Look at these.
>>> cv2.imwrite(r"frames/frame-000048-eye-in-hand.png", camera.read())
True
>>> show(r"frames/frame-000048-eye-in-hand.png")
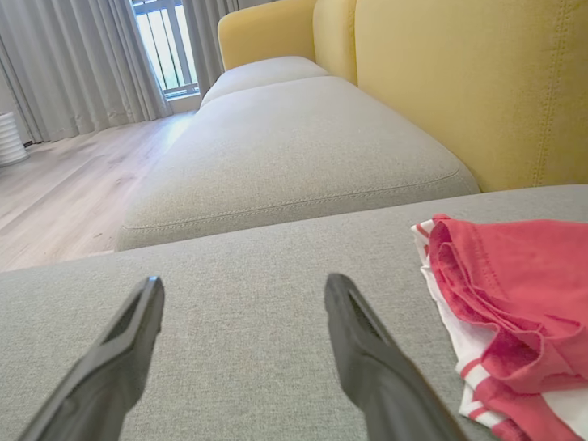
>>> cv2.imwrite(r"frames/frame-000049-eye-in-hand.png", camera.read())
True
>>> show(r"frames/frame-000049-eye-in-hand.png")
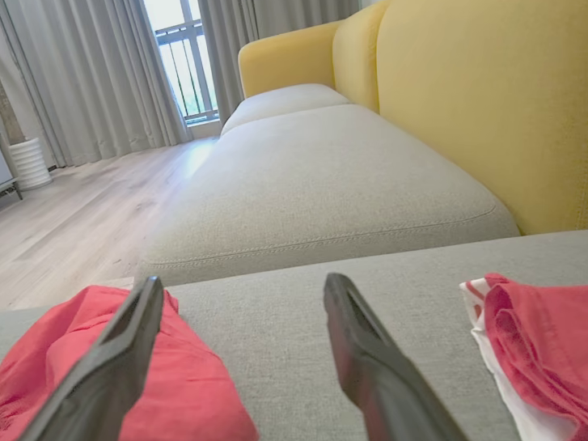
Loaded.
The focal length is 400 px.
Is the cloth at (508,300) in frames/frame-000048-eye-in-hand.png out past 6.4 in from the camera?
yes
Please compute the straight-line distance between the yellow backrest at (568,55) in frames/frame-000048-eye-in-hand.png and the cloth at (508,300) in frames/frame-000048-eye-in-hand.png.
approx. 15.9 in
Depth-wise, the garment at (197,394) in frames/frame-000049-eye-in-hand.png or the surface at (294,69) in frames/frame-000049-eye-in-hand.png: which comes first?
the garment at (197,394) in frames/frame-000049-eye-in-hand.png
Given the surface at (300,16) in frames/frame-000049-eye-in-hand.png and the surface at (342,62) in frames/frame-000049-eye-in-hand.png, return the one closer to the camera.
the surface at (342,62) in frames/frame-000049-eye-in-hand.png
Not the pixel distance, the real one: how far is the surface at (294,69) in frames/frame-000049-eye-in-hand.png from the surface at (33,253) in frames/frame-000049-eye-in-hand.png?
approx. 73.3 in
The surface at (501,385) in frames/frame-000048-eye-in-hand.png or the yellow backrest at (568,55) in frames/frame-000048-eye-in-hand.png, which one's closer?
the surface at (501,385) in frames/frame-000048-eye-in-hand.png
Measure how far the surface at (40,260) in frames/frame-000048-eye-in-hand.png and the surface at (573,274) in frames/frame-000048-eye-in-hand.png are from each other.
approx. 57.9 in
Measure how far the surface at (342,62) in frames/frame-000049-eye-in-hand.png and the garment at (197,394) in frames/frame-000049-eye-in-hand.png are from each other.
approx. 85.8 in
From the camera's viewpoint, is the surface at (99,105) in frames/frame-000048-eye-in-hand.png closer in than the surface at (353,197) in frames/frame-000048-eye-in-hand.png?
no
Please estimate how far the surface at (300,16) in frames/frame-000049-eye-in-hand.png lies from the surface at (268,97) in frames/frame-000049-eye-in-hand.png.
approx. 56.6 in
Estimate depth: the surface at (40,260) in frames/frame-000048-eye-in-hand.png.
approx. 50.2 in
